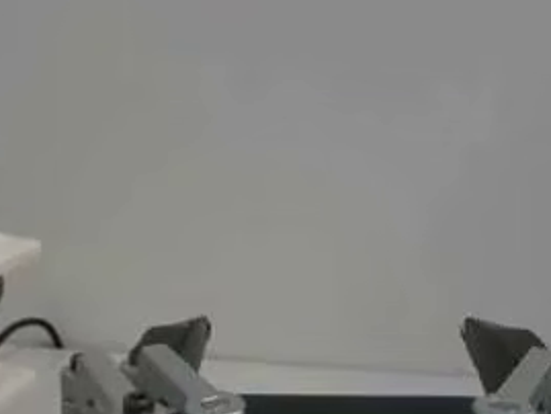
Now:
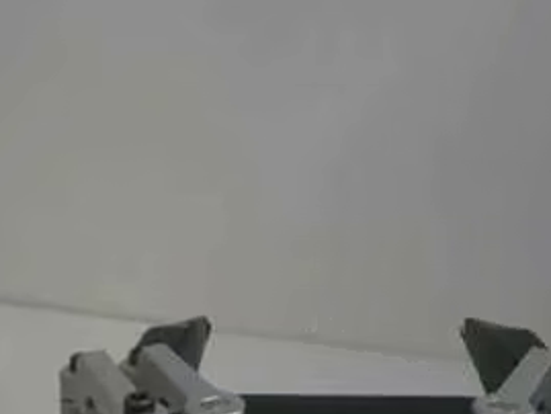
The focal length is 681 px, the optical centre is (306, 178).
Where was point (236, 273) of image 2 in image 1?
[379, 309]
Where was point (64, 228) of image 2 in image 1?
[205, 276]
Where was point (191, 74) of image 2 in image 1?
[320, 113]
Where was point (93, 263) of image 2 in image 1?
[235, 308]
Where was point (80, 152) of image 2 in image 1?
[217, 200]
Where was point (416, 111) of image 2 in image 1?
out of view
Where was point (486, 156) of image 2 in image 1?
out of view
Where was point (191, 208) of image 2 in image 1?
[329, 245]
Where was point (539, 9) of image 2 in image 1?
out of view
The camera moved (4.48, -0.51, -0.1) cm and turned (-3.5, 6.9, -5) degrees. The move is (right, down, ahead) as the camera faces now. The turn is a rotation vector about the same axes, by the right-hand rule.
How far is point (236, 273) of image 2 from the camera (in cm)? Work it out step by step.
Match in image 1: (379, 309)
Lens distortion: small
Corrected for the turn = (379, 309) rotated by (3.5, -6.9, 5) degrees = (287, 268)
Disparity in x = 287 - 236 = 51 px
Pixels from centre = 287 - 306 = -19 px
Depth = (focal length * move right - pixels from centre * move ahead) / disparity = (681 * 4.48 - (-19) * (-0.1)) / 51 = (3050.88 - 1.9) / 51 = 3048.98 / 51 = 59.8 cm
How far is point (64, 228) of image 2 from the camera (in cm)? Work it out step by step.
Match in image 1: (205, 276)
Lens distortion: small
Corrected for the turn = (205, 276) rotated by (3.5, -6.9, 5) degrees = (114, 223)
Disparity in x = 114 - 64 = 50 px
Pixels from centre = 114 - 306 = -192 px
Depth = (focal length * move right - pixels from centre * move ahead) / disparity = (681 * 4.48 - (-192) * (-0.1)) / 50 = (3050.88 - 19.2) / 50 = 3031.68 / 50 = 60.6 cm
